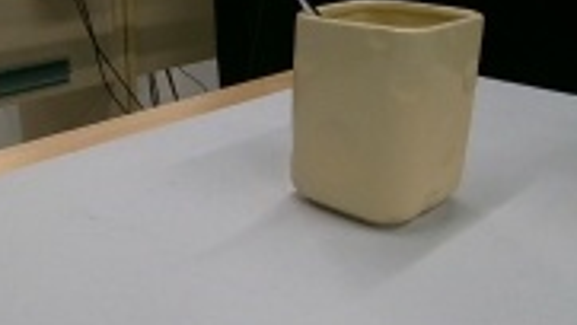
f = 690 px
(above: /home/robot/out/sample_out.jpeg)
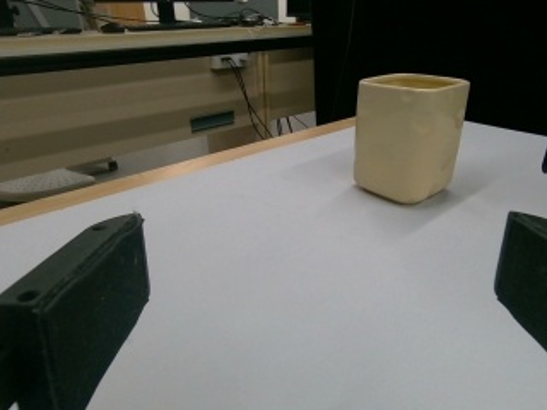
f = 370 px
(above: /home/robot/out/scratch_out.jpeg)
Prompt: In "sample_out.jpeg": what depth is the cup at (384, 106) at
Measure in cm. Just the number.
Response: 35.8

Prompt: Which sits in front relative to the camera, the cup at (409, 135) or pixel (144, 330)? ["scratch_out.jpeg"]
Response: pixel (144, 330)

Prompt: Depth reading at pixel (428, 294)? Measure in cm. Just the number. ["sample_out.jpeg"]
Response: 32.8

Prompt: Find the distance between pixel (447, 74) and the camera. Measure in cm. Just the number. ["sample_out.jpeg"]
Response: 36.9

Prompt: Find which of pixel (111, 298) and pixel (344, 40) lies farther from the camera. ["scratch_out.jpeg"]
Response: pixel (344, 40)

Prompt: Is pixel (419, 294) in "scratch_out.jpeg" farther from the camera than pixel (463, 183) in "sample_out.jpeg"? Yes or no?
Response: no

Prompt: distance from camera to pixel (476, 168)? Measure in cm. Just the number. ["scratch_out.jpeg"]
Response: 43.4

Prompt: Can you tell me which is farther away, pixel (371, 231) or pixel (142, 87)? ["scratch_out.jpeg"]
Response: pixel (142, 87)

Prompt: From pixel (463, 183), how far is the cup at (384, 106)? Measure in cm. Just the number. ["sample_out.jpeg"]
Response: 12.2

